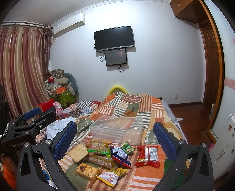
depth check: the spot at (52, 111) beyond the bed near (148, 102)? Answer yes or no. Yes
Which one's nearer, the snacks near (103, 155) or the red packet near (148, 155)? red packet
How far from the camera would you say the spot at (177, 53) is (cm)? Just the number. 131.3
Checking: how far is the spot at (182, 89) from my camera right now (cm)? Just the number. 153.3
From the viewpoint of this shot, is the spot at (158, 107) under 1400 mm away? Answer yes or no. Yes
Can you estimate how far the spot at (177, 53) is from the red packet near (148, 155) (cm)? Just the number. 187.2
